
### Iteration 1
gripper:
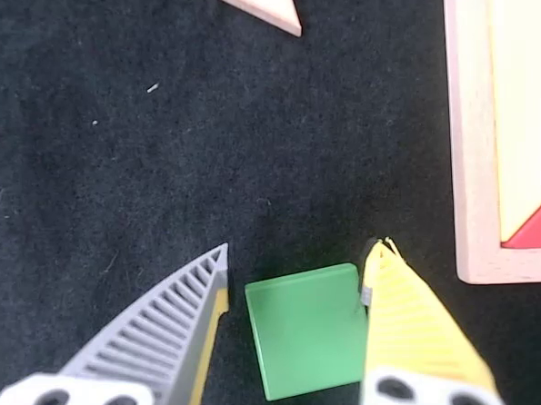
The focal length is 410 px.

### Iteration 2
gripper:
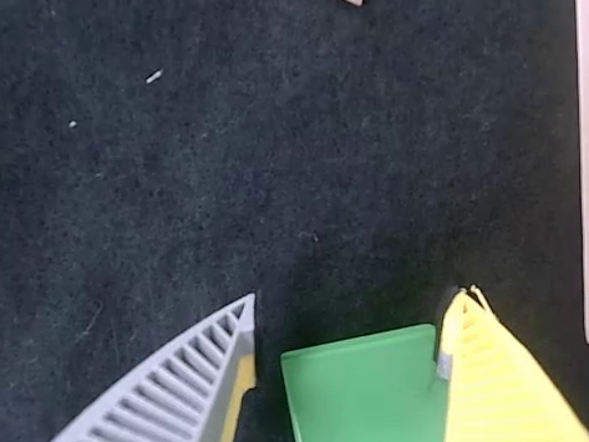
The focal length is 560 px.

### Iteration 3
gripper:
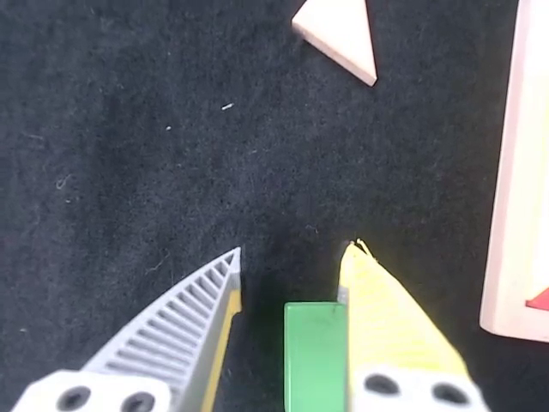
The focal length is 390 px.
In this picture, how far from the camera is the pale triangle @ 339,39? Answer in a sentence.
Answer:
Looking through the camera, the pale triangle @ 339,39 is about 130 mm away.
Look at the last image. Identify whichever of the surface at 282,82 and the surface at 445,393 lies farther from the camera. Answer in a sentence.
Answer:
Of the surface at 282,82 and the surface at 445,393, the more distant from the viewpoint is the surface at 282,82.
